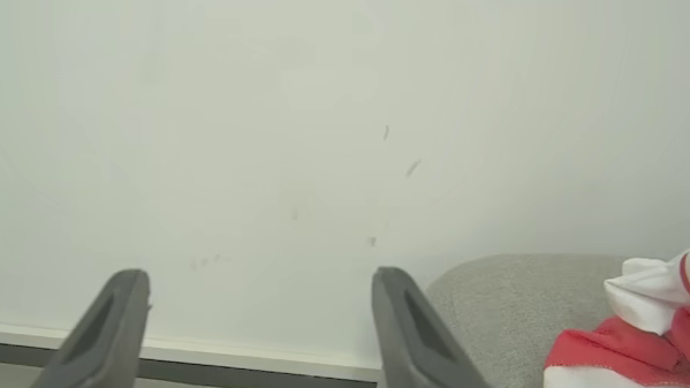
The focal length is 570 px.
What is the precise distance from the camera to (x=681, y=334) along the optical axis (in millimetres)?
297

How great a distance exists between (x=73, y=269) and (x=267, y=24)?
38.1 centimetres

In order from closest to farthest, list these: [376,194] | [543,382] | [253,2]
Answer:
[543,382]
[253,2]
[376,194]

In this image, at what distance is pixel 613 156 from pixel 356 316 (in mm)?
317

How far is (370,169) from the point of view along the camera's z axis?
23.76 inches

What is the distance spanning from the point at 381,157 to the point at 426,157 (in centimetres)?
4.5

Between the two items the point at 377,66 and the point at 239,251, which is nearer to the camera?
the point at 377,66

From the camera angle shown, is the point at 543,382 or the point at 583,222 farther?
the point at 583,222

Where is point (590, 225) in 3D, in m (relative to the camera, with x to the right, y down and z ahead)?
(0.252, 0.034, 0.624)

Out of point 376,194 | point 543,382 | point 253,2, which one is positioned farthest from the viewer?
point 376,194

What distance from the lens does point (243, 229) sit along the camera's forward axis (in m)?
0.64

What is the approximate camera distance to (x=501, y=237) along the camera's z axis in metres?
0.63

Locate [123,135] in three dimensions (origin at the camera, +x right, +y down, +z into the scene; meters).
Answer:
(-0.235, -0.064, 0.594)

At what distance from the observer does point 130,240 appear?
2.126ft

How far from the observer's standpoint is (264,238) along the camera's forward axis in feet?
2.11

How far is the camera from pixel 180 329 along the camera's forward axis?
702 millimetres

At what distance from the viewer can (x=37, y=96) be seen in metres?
0.58

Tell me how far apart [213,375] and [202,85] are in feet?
1.26

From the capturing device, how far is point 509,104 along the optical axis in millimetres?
572

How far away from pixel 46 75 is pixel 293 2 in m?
0.26

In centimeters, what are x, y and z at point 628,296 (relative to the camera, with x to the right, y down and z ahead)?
(15.4, 5.7, 32.5)

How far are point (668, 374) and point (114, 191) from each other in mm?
541

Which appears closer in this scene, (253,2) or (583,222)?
(253,2)
